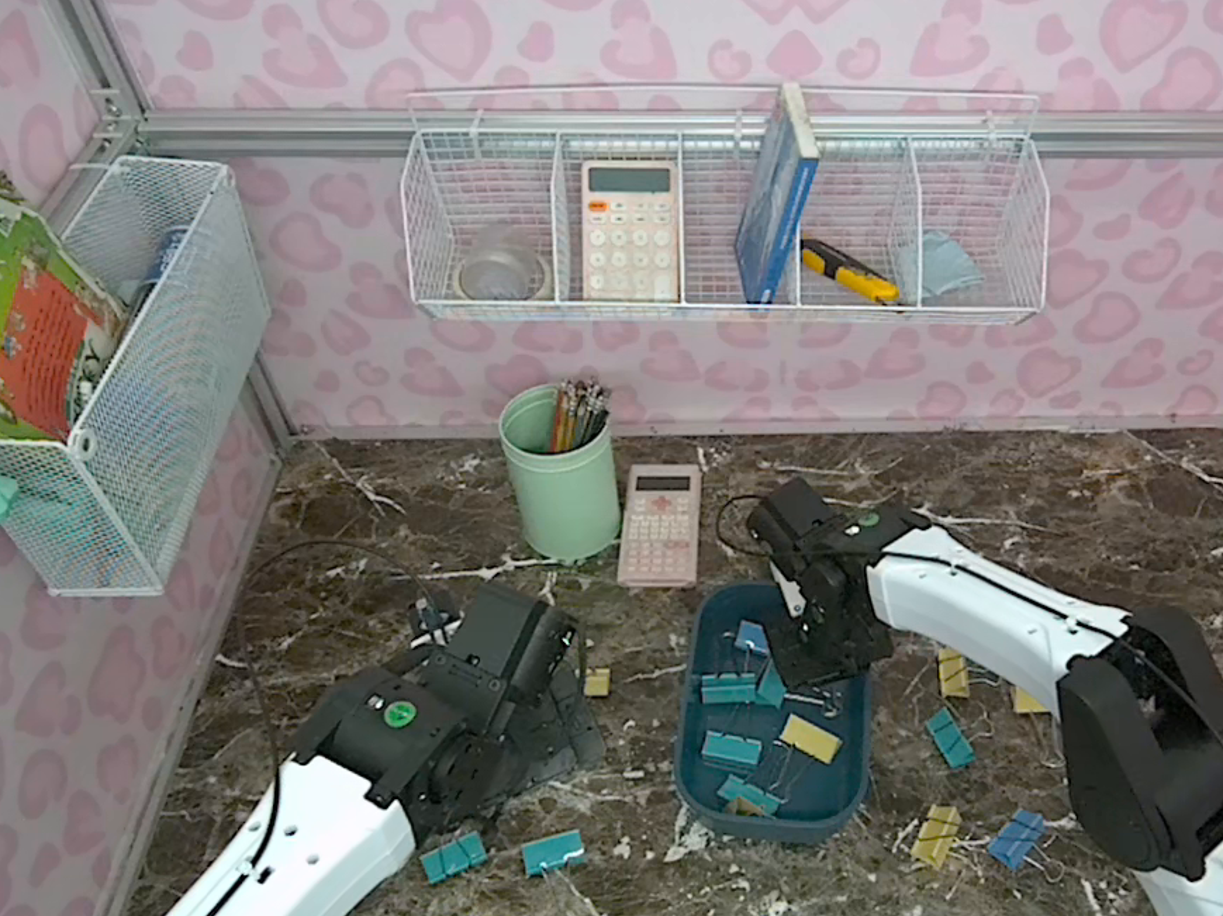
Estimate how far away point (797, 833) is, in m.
0.92
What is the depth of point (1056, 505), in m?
1.16
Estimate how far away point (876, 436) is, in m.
1.22
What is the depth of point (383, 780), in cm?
50.1
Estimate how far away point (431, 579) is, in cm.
110.5
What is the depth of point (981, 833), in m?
0.92
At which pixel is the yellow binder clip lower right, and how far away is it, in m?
(942, 822), 0.914 m
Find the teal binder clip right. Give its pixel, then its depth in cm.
(957, 747), 95.9 cm
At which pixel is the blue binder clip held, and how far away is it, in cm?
(1011, 843), 89.7 cm
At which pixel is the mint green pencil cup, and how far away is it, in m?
(565, 503), 1.097 m
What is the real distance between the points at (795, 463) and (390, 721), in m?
0.74
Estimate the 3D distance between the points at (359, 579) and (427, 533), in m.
0.09
